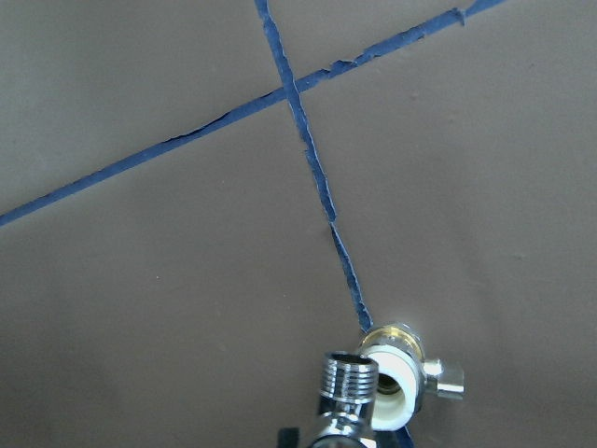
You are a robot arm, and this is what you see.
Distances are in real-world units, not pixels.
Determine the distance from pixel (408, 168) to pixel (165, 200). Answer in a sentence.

The straight-line distance between pixel (408, 168) and pixel (165, 200) is 19.5 cm.

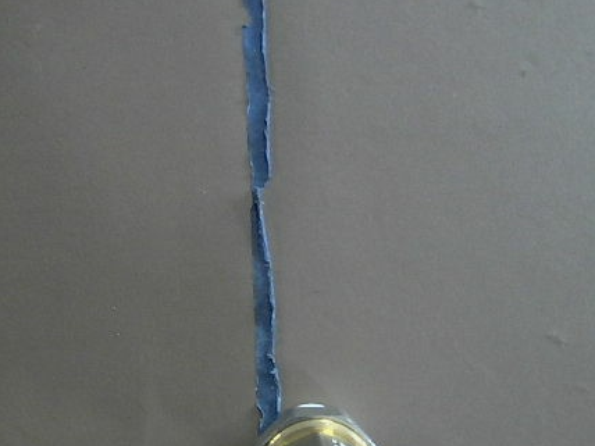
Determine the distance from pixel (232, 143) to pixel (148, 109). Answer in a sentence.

The straight-line distance between pixel (232, 143) and pixel (148, 109) is 3.2 cm.

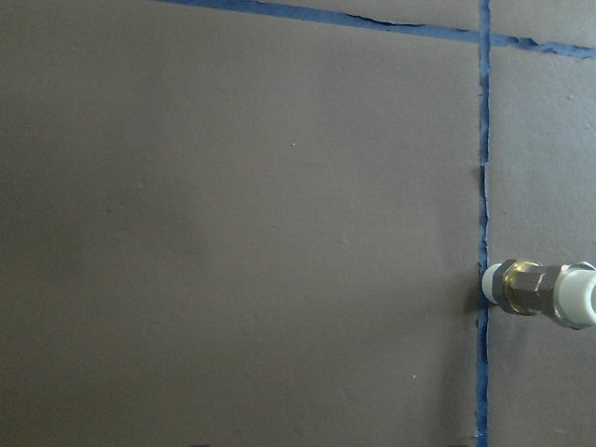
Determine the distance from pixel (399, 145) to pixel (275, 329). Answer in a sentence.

The straight-line distance between pixel (399, 145) and pixel (275, 329) is 16.8 cm.

